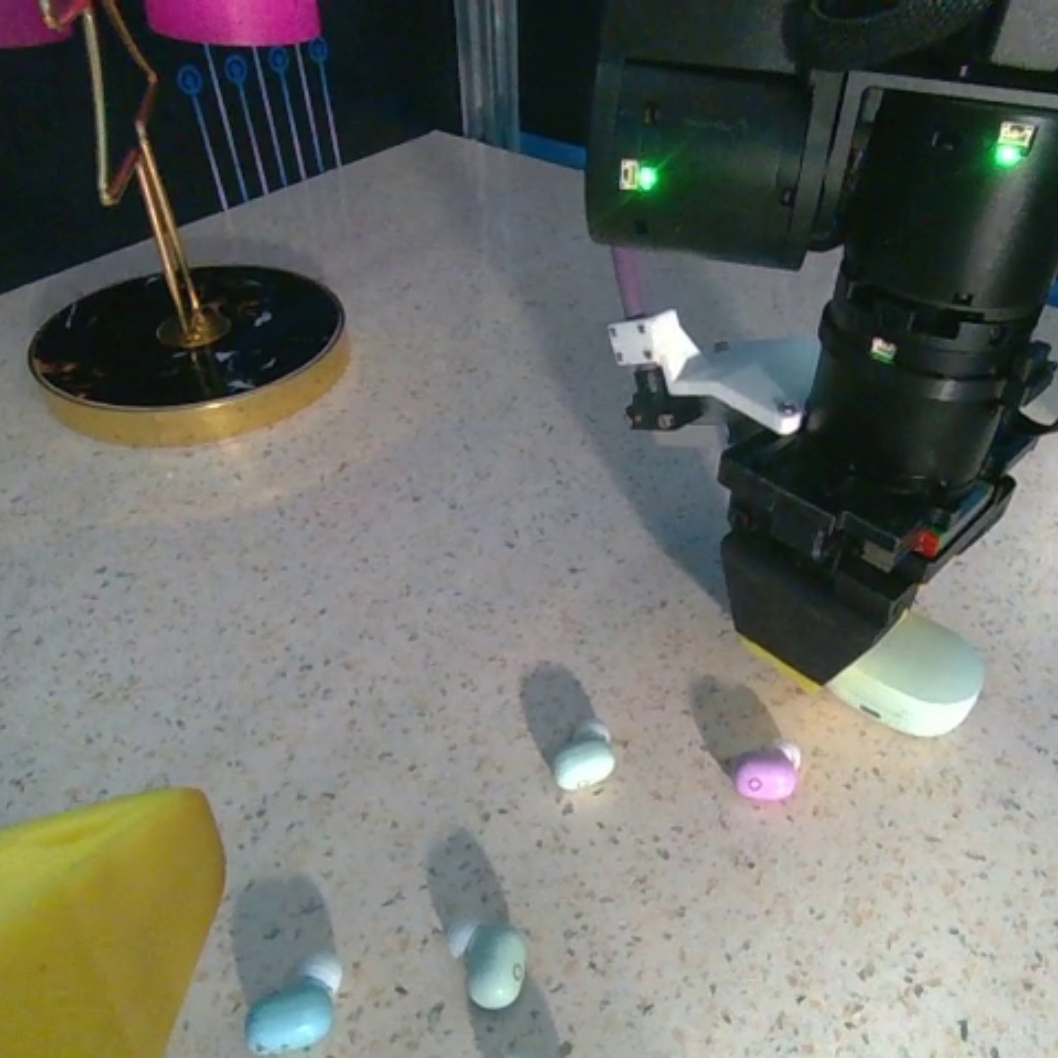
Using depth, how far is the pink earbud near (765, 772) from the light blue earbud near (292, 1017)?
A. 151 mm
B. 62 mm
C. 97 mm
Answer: A
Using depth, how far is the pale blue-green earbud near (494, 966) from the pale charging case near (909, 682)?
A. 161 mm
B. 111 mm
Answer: A
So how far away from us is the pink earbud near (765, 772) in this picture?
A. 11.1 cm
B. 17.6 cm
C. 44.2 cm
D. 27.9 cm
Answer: D
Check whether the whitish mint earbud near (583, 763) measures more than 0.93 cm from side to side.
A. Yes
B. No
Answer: A
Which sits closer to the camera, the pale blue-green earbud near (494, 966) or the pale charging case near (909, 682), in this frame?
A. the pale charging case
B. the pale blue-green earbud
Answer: B
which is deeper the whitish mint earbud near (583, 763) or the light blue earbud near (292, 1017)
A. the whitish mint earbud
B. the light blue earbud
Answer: A
